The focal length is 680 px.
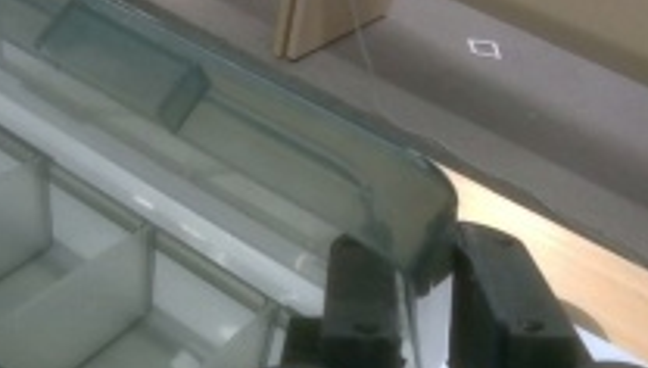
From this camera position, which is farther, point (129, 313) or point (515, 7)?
point (515, 7)

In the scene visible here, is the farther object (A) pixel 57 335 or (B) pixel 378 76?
(B) pixel 378 76

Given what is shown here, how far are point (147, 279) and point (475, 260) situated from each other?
158 mm

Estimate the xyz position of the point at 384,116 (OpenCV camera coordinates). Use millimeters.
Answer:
(159, -170, 1764)

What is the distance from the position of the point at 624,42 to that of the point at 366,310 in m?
1.526

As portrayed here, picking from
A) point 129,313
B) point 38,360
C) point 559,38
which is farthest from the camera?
point 559,38

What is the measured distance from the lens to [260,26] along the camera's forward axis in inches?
78.81

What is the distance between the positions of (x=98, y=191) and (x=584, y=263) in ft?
0.819

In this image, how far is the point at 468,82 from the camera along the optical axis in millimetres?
2027

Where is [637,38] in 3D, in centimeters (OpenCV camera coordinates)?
(66.1, -30.4, 141.6)

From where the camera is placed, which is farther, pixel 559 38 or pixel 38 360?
pixel 559 38

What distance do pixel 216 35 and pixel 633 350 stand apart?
5.647 feet

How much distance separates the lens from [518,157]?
175.2 centimetres

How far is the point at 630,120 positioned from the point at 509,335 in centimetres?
223.9

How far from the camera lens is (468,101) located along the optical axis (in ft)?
6.336

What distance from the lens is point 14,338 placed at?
0.183 metres

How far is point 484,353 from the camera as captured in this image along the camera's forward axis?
7.7cm

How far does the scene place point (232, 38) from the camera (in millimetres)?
1907

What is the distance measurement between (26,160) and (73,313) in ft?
0.217

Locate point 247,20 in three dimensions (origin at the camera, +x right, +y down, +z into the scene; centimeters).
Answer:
(-21.7, -47.0, 202.0)

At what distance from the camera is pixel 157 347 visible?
0.751 feet

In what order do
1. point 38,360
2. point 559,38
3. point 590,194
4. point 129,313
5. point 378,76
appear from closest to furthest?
point 38,360, point 129,313, point 559,38, point 590,194, point 378,76

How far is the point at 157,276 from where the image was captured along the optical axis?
0.227 metres
